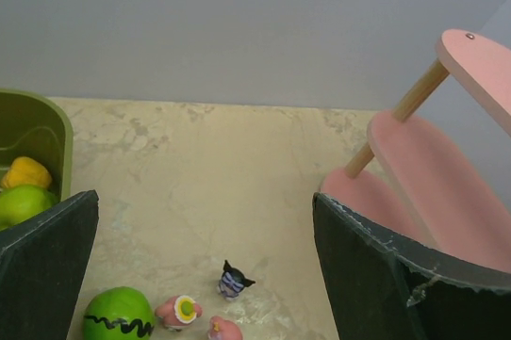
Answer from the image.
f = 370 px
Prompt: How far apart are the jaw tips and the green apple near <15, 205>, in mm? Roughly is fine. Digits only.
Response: 346

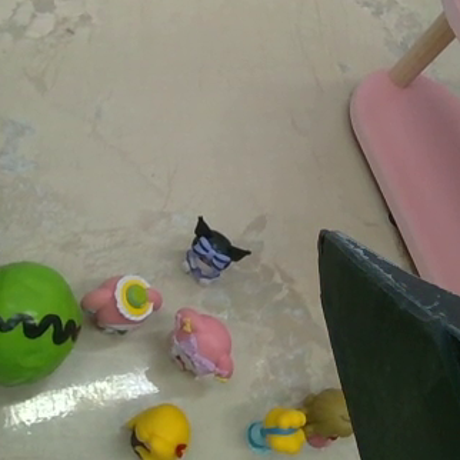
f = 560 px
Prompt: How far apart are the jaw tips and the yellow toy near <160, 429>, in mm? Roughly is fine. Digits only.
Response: 267

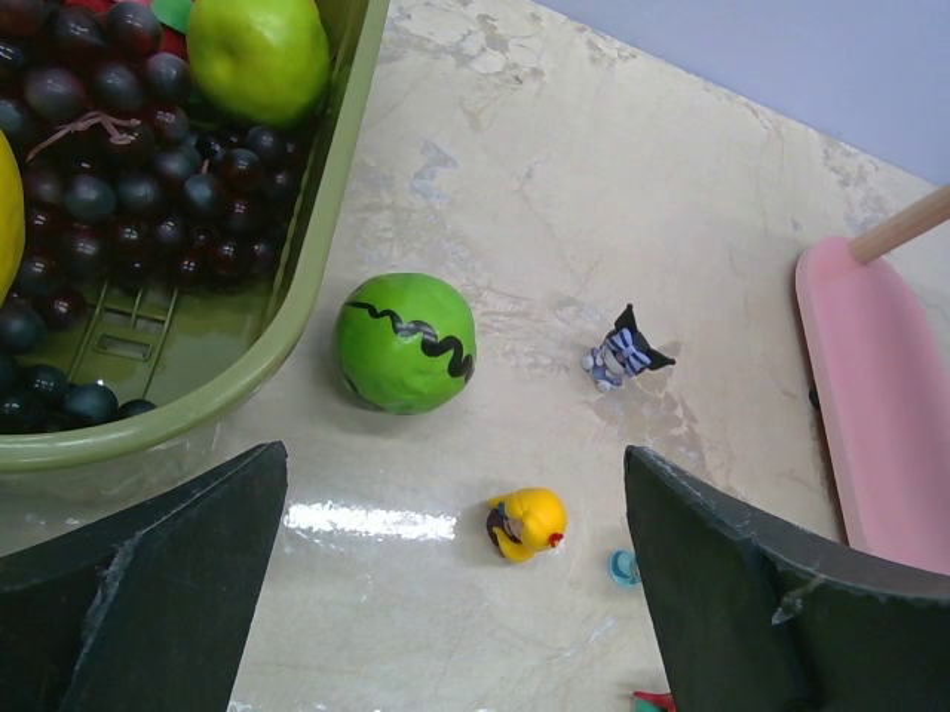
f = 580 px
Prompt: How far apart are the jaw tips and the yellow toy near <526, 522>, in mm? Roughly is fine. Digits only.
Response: 177

